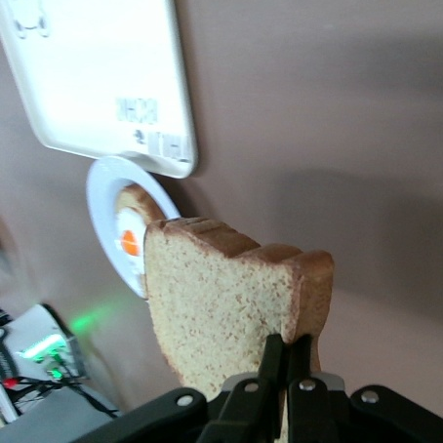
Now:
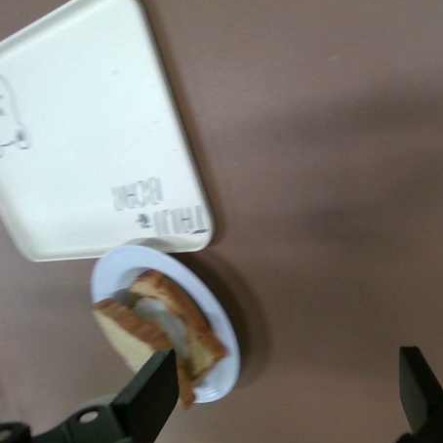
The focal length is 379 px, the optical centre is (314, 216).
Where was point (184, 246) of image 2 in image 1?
[169, 170]
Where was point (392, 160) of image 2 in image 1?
[362, 144]
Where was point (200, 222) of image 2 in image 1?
[186, 153]
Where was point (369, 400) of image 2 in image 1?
hidden
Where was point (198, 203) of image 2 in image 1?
[186, 134]
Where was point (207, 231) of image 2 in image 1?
[190, 163]
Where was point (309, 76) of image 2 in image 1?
[303, 39]
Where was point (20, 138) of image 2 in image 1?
[42, 25]
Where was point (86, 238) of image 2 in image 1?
[89, 138]
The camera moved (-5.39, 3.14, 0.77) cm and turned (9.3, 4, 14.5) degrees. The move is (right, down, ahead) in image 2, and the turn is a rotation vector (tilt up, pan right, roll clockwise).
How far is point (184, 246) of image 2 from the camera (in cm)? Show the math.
Same point in image 1: (169, 170)
Lens distortion: small
Corrected for the turn = (169, 170) rotated by (-9.3, -4, -14.5) degrees = (138, 273)
Parallax in x = 138 - 184 = -46 px
Pixels from centre = 138 - 314 = -176 px
Depth = (focal length * move right - pixels from centre * move ahead) / parallax = (379 * (-5.39) - (-176) * 0.77) / (-46) = (-2042.81 - (-135.52)) / (-46) = -1907.29 / (-46) = 41.5 cm
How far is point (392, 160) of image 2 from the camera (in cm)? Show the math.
Same point in image 1: (362, 144)
Lens distortion: small
Corrected for the turn = (362, 144) rotated by (-9.3, -4, -14.5) degrees = (323, 200)
Parallax in x = 323 - 392 = -69 px
Pixels from centre = 323 - 314 = 9 px
Depth = (focal length * move right - pixels from centre * move ahead) / parallax = (379 * (-5.39) - 9 * 0.77) / (-69) = (-2042.81 - 6.93) / (-69) = -2049.74 / (-69) = 29.7 cm
